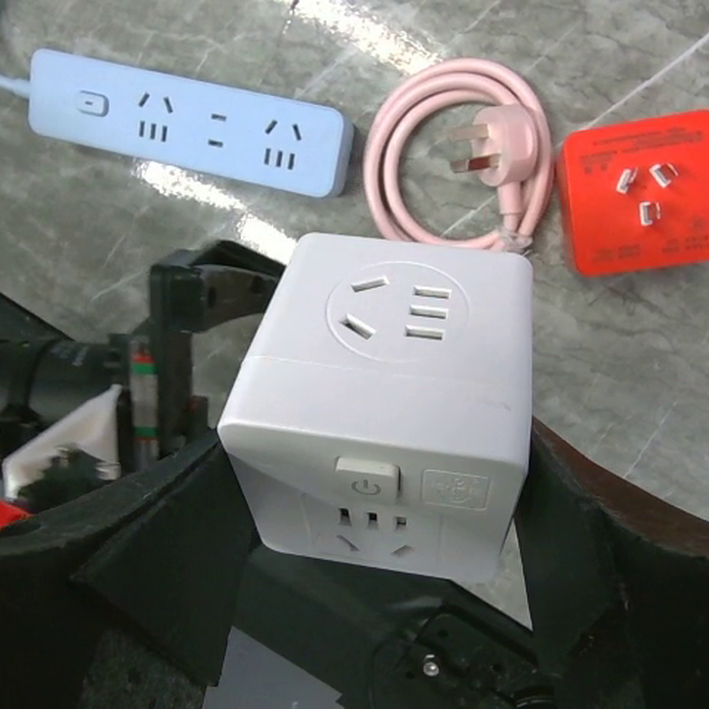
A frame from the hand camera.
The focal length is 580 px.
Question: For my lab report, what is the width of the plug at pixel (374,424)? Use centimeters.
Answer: ~5.7 centimeters

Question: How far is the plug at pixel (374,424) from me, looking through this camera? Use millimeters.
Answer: ~107 millimeters

